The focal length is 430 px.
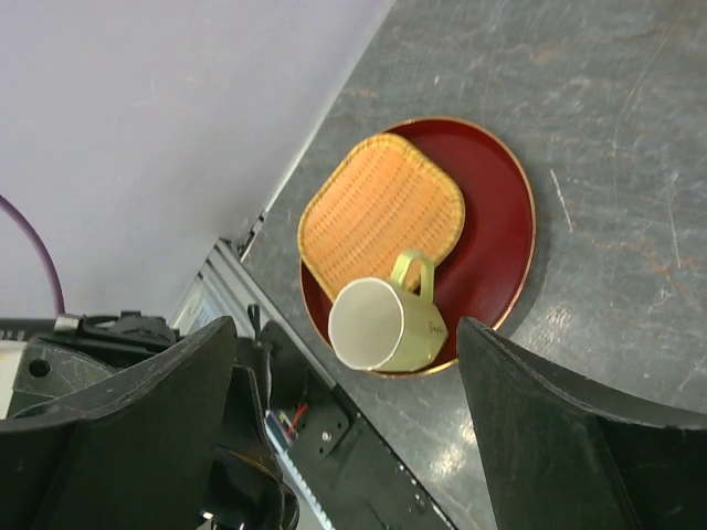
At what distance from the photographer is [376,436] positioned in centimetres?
48.0

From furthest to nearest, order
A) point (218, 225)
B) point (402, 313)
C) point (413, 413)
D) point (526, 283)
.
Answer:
point (218, 225)
point (413, 413)
point (526, 283)
point (402, 313)

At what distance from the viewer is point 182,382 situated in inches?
3.93

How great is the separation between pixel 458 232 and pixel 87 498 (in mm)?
417

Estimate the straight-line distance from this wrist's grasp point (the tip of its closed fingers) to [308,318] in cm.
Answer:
44.0

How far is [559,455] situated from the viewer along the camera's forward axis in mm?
77

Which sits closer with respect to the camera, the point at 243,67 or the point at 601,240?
the point at 601,240

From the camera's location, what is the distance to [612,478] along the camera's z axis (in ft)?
0.201

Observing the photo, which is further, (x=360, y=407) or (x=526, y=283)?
(x=360, y=407)

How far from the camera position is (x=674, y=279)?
34.9 cm

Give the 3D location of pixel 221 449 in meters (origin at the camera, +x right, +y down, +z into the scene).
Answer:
(-0.044, 0.063, 0.147)

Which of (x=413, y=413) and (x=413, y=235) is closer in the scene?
(x=413, y=413)

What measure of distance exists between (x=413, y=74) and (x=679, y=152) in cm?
32.3

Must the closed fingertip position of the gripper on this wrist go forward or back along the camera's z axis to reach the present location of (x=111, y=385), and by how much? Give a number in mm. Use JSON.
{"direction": "back", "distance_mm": 61}

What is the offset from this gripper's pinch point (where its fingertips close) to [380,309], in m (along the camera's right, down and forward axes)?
(0.029, 0.020, 0.254)

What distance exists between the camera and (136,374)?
94 millimetres

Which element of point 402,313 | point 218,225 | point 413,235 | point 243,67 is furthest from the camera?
point 218,225

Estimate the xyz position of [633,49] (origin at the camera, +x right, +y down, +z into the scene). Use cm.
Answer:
(26.9, -20.7, 40.7)

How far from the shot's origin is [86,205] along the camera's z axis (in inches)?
23.28

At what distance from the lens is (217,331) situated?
127mm

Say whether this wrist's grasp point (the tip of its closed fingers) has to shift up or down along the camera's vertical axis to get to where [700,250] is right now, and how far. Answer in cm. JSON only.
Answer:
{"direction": "up", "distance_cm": 3.3}

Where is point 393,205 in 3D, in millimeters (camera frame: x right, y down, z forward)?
(51, -72, 520)

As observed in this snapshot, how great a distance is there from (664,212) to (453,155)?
8.57 inches

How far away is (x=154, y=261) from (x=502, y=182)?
546 millimetres

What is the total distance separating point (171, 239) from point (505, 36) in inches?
21.95

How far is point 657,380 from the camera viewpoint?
13.41 inches

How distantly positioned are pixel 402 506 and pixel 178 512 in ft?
1.330
